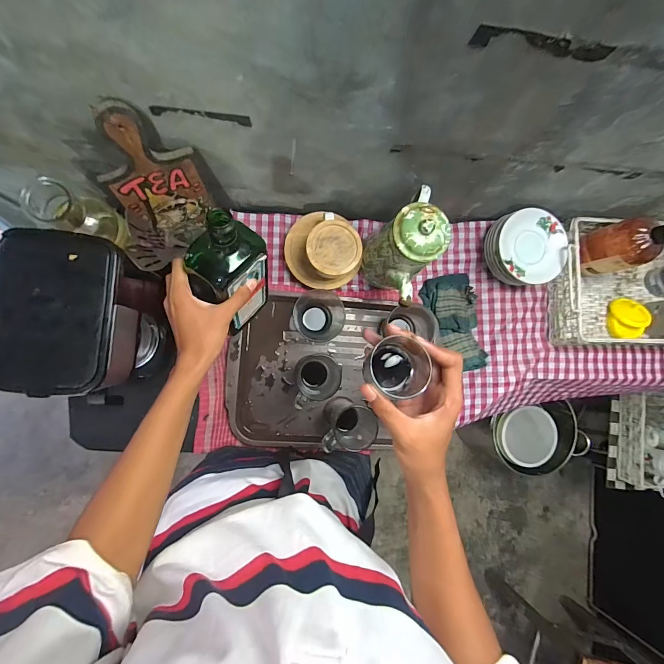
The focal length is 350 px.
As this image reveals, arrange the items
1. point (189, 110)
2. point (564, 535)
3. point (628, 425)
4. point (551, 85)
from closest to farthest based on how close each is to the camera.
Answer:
point (551, 85)
point (189, 110)
point (628, 425)
point (564, 535)

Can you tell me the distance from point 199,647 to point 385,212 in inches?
26.92

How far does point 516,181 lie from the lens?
610 mm

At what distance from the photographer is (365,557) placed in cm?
33.5

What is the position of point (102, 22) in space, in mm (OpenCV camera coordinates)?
(-220, -296, 331)

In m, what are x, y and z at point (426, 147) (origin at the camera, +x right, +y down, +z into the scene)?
(0.140, -0.274, 0.512)

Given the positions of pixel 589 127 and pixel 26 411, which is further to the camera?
pixel 26 411

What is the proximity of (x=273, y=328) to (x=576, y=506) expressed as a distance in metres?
1.771

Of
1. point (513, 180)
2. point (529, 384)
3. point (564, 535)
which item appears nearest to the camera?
point (513, 180)

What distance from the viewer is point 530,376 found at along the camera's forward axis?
753 millimetres

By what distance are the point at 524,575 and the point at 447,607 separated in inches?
65.36

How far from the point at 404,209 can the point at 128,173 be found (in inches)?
16.52

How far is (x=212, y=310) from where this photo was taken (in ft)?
1.342

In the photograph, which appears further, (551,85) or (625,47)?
(551,85)

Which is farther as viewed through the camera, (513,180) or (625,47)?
(513,180)

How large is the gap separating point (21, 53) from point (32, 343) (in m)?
0.312

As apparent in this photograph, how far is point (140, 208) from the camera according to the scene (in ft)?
1.840

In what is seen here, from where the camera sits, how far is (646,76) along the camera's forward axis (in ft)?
1.235

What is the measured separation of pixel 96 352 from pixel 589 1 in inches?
24.03

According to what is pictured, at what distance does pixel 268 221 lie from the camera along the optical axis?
28.16 inches

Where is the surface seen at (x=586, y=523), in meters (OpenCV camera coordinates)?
(1.199, 0.904, 1.626)

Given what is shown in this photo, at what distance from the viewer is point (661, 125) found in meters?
0.456

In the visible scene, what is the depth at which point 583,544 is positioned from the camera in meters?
1.627
